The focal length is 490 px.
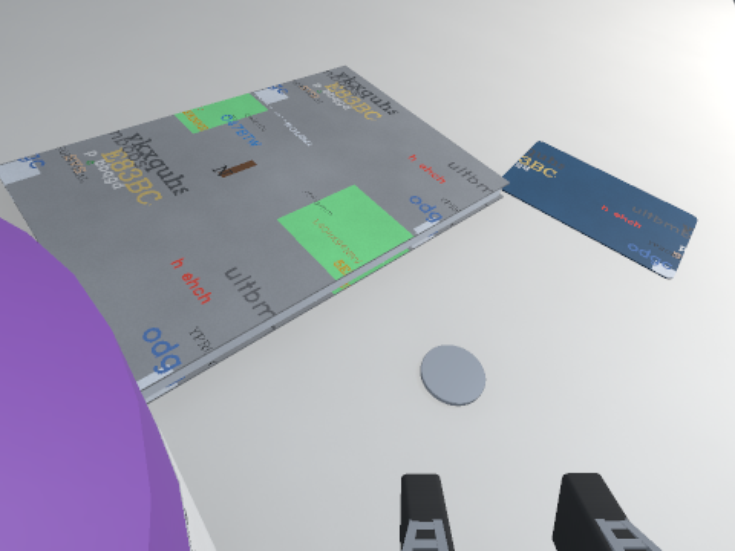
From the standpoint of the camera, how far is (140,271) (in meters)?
0.16

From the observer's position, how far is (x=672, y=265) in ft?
0.70

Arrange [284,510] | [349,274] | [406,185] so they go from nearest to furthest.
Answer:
[284,510] → [349,274] → [406,185]

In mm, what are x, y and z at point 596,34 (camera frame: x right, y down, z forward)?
(175, -184, 373)

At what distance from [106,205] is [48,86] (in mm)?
107

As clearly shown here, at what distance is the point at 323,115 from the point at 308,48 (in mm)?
88

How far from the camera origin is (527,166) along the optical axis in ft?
0.81

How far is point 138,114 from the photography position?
0.23 meters

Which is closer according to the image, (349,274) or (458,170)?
(349,274)

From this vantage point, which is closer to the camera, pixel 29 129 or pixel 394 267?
pixel 394 267

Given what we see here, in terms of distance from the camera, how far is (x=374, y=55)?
0.994ft

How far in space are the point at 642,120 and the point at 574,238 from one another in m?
0.13

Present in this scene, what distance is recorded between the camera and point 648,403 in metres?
0.17

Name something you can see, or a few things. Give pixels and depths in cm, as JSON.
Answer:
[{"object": "card", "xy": [602, 207], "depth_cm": 23.3}, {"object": "coin", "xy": [452, 375], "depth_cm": 16.1}, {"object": "book", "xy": [242, 213], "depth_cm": 18.6}]

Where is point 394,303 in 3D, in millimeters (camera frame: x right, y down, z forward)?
(10, 10, 179)

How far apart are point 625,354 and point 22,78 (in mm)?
298

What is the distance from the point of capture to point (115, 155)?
0.20 meters

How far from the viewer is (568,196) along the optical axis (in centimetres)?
23.5
